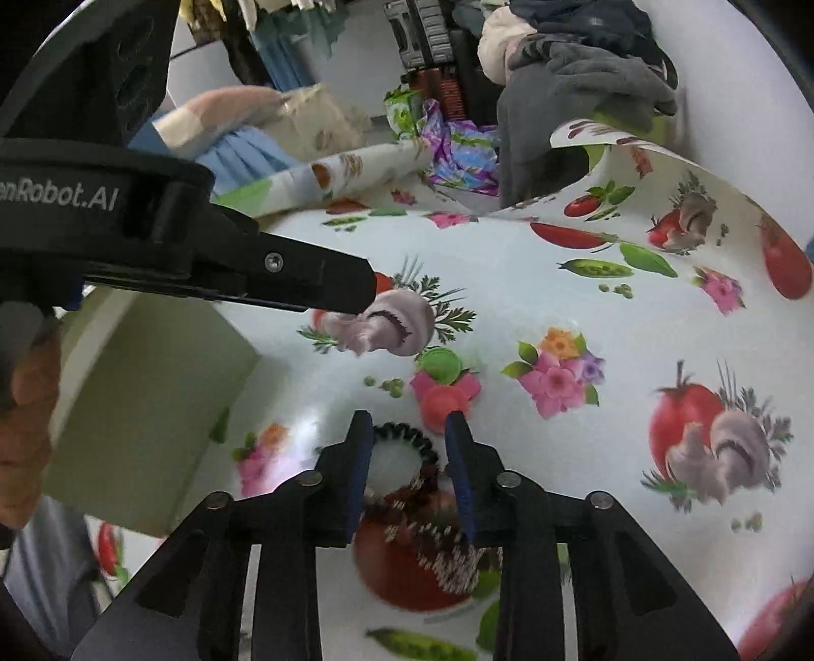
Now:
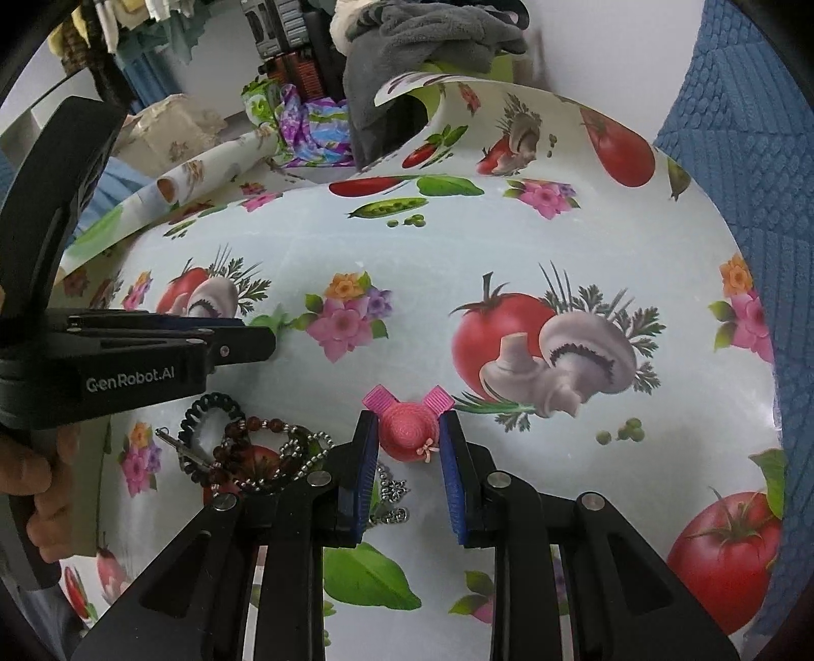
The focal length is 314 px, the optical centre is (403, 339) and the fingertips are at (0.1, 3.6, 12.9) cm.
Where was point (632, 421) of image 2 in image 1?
[756, 514]
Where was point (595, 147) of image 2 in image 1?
[764, 251]
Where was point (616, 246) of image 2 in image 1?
[770, 353]
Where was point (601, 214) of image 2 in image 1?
[759, 317]
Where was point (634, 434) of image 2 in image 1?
[755, 526]
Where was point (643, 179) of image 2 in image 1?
[798, 293]
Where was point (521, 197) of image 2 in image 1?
[705, 287]
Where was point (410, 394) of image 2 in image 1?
[610, 465]
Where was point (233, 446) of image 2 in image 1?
[422, 487]
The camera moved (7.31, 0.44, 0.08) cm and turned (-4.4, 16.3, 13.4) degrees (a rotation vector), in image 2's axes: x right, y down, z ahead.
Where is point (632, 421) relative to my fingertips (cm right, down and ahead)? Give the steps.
In image 1: (756, 514)
Lens distortion: too large to triangulate
Depth ≈ 11.8 cm
Right of the camera ≈ 11.0 cm
Down from the camera ≈ 3.9 cm
From the fingertips = (right, down, depth) − fingertips = (11.0, 3.9, 11.8) − (0.1, 3.6, 12.9) = (10.9, 0.3, -1.1) cm
Between the fingers? no
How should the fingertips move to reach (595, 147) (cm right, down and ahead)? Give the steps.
In image 1: (764, 251)
Lens distortion: too large to triangulate
Depth ≈ 16.7 cm
Right of the camera ≈ 14.2 cm
Down from the camera ≈ -14.2 cm
From the fingertips = (right, down, depth) − fingertips = (14.2, -14.2, 16.7) − (0.1, 3.6, 12.9) = (14.1, -17.8, 3.8) cm
Between the fingers? no
